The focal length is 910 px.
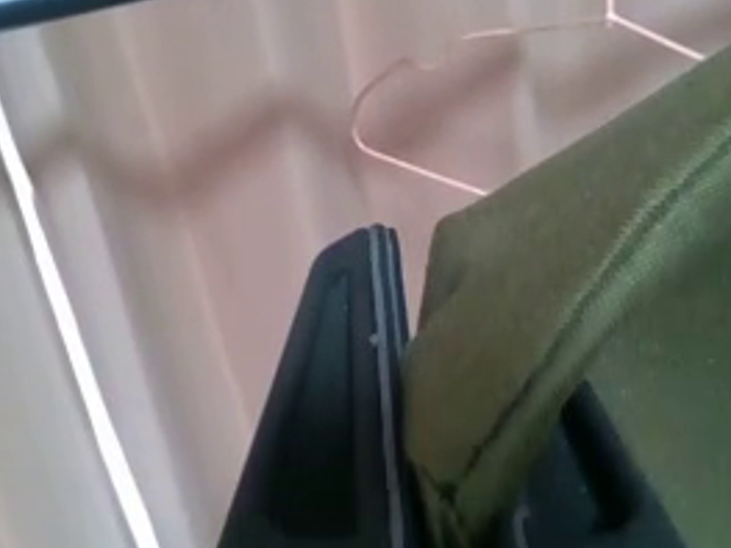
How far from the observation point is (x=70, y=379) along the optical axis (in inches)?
25.40

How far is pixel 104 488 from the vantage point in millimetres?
693

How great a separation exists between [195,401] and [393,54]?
0.303 meters

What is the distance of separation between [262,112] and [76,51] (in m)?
0.132

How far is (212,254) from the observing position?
69.0 centimetres

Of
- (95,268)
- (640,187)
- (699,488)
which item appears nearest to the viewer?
(640,187)

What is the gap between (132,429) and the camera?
67.0 centimetres

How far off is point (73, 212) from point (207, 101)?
0.403ft

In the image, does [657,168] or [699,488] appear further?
[699,488]

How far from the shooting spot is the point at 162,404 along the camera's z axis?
666 mm

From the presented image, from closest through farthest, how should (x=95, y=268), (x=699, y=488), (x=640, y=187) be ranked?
1. (x=640, y=187)
2. (x=699, y=488)
3. (x=95, y=268)

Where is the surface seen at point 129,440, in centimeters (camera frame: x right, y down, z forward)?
(-17.7, 12.4, 67.5)

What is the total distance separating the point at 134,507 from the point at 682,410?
63.9cm

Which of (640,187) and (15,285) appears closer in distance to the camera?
(640,187)

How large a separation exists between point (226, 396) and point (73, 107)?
0.265m

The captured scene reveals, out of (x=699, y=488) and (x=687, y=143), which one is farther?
(x=699, y=488)

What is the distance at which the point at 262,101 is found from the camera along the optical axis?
0.640 metres

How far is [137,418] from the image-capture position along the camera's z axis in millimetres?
665

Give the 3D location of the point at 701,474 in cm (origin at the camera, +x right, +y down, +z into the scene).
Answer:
(4.9, 2.9, 13.4)

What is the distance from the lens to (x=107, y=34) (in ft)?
1.984

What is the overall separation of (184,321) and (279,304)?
0.252 ft

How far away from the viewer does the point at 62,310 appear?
61.8 cm

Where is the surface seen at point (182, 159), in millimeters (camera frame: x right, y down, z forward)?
(-132, -82, 654)
